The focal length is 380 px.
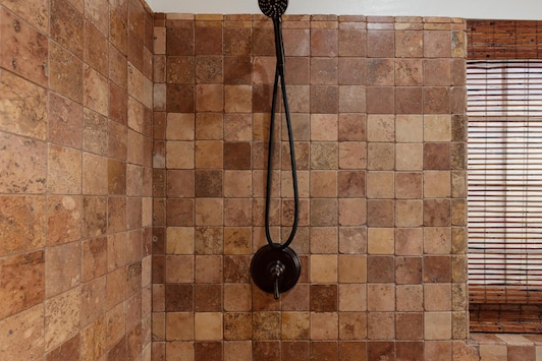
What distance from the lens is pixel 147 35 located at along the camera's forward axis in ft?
3.95

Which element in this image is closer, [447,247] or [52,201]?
[52,201]

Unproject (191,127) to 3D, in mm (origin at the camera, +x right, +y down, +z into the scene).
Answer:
(-261, -172, 1240)

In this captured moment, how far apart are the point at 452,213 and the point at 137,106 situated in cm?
105

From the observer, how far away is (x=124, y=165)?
1.03 m

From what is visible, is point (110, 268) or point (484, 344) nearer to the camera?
point (110, 268)

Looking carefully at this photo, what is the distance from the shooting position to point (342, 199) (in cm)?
122

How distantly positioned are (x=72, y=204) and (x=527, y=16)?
1502mm

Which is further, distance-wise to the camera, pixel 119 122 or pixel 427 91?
pixel 427 91

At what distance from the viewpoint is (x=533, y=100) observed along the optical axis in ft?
4.32

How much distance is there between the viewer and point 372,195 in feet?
4.01

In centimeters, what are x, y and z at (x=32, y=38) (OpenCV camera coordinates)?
(-40, -24, 65)

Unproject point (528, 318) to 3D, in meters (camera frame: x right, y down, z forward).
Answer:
(0.91, 0.49, 1.30)

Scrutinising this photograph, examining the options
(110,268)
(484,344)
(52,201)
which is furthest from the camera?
(484,344)

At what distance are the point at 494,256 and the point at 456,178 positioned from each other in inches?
13.3

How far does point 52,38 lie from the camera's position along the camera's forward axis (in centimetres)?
72

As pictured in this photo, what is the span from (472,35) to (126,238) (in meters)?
1.31

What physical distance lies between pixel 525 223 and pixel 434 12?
0.80m

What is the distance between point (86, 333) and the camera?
2.67 ft

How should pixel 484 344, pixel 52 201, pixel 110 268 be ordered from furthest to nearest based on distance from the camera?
pixel 484 344
pixel 110 268
pixel 52 201

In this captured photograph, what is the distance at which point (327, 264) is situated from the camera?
1214mm

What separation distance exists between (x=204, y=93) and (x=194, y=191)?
325mm

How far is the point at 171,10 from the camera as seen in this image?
4.16ft
